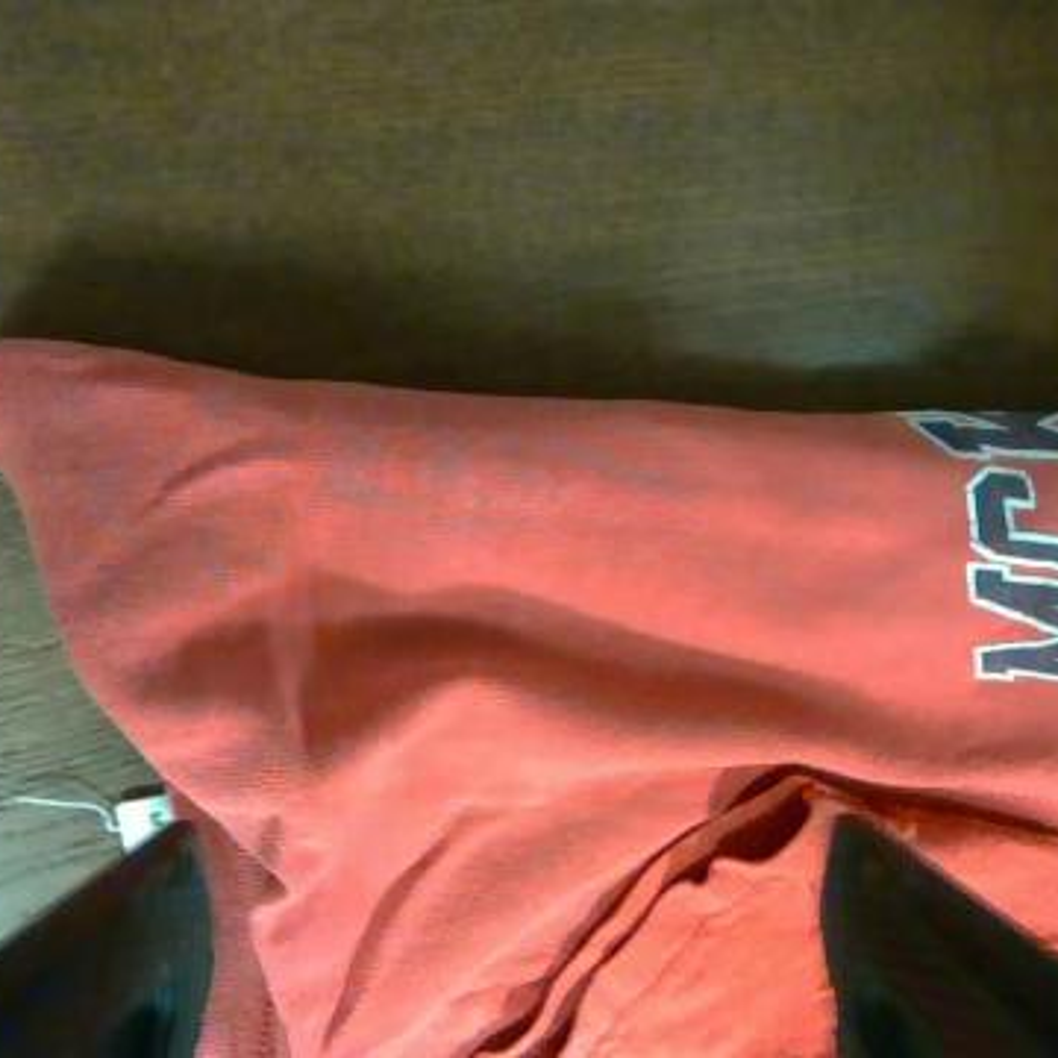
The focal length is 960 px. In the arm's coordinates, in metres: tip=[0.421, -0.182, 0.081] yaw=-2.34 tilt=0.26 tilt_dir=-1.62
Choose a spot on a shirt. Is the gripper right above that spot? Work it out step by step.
Shirt: pixel (551, 648)
Where the gripper would land: (441, 622)
Gap right in the image: about 0.018 m
Gap up in the image: about -0.006 m
Image right, in the arm's axes = (cos(yaw), sin(yaw)) = (cos(-2.34), sin(-2.34)) = (-0.696, -0.718)
Image up, in the arm's axes = (-sin(yaw), cos(yaw)) = (0.718, -0.696)
Move = gap right * image right + gap up * image up = 0.018 * (-0.696, -0.718) + (-0.006) * (0.718, -0.696) = (-0.017, -0.009) m
New position = tip + move = (0.421, -0.182) + (-0.017, -0.009) = (0.404, -0.191) m
Length of the move = sqrt((-0.017)^2 + (-0.009)^2) = 0.019 m
Lined up (within 0.02 m)? 0.019 < 0.02, so yes
